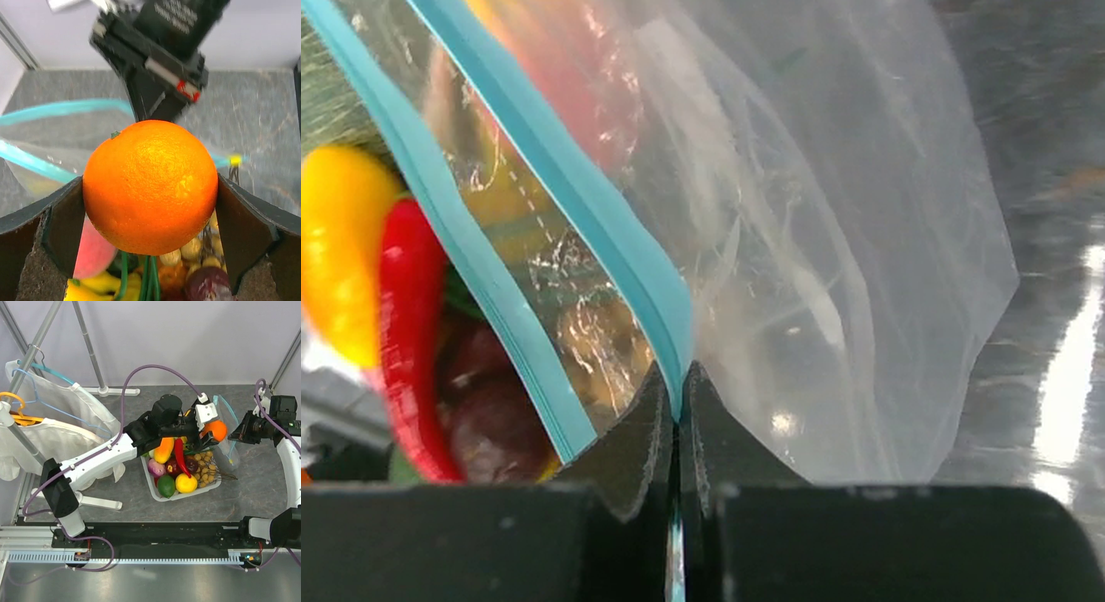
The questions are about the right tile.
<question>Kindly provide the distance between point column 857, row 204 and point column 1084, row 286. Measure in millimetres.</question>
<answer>I'd say 114 mm.</answer>
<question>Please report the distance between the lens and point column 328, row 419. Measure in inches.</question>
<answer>27.5 in or so.</answer>
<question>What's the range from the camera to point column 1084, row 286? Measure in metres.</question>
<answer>Close to 0.291 m.</answer>
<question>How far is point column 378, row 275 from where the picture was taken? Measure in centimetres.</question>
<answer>26.7 cm.</answer>
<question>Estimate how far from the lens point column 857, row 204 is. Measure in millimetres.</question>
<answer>Somewhere near 324 mm.</answer>
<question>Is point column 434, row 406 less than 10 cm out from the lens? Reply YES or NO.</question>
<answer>NO.</answer>
